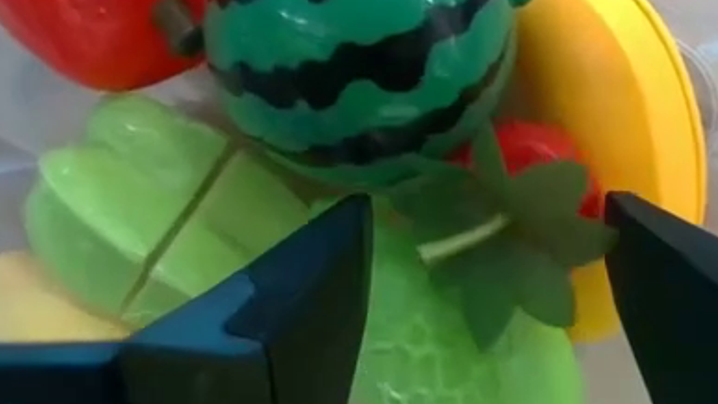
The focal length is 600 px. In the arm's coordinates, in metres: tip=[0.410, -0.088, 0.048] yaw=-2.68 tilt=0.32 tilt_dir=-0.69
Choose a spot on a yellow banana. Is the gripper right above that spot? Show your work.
Yellow banana: pixel (650, 113)
Going straight down, the gripper lands at: (491, 213)
Error right in the picture ≈ 0.032 m
Error up in the picture ≈ 0.018 m
Picture right, in the arm's axes = (cos(yaw), sin(yaw)) = (cos(-2.68), sin(-2.68)) = (-0.895, -0.445)
Picture up, in the arm's axes = (-sin(yaw), cos(yaw)) = (0.445, -0.895)
Move = error right × picture right + error up × picture up = 0.032 × (-0.895, -0.445) + 0.018 × (0.445, -0.895) = (-0.021, -0.030) m
Goal = tip + move = (0.410, -0.088) + (-0.021, -0.030) = (0.389, -0.118) m
Length of the move = √((-0.021)² + (-0.030)²) = 0.037 m
Lined up (within 0.02 m)? 0.037 ≥ 0.02, so no
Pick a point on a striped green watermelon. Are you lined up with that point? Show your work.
Striped green watermelon: pixel (357, 30)
Going straight down, the gripper lands at: (491, 213)
Error right in the picture ≈ -0.022 m
Error up in the picture ≈ 0.033 m
Picture right, in the arm's axes = (cos(yaw), sin(yaw)) = (cos(-2.68), sin(-2.68)) = (-0.895, -0.445)
Picture up, in the arm's axes = (-sin(yaw), cos(yaw)) = (0.445, -0.895)
Move = error right × picture right + error up × picture up = -0.022 × (-0.895, -0.445) + 0.033 × (0.445, -0.895) = (0.034, -0.020) m
Goal = tip + move = (0.410, -0.088) + (0.034, -0.020) = (0.444, -0.108) m
Length of the move = √(0.034² + (-0.020)²) = 0.039 m
Lined up (within 0.02 m)? 0.039 ≥ 0.02, so no
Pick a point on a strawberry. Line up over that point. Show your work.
Strawberry: pixel (537, 158)
Going straight down, the gripper lands at: (491, 213)
Error right in the picture ≈ 0.009 m
Error up in the picture ≈ 0.009 m
Picture right, in the arm's axes = (cos(yaw), sin(yaw)) = (cos(-2.68), sin(-2.68)) = (-0.895, -0.445)
Picture up, in the arm's axes = (-sin(yaw), cos(yaw)) = (0.445, -0.895)
Move = error right × picture right + error up × picture up = 0.009 × (-0.895, -0.445) + 0.009 × (0.445, -0.895) = (-0.004, -0.012) m
Goal = tip + move = (0.410, -0.088) + (-0.004, -0.012) = (0.406, -0.100) m
Length of the move = √((-0.004)² + (-0.012)²) = 0.013 m
Already lined up (within 0.02 m)? 0.013 < 0.02, so yes
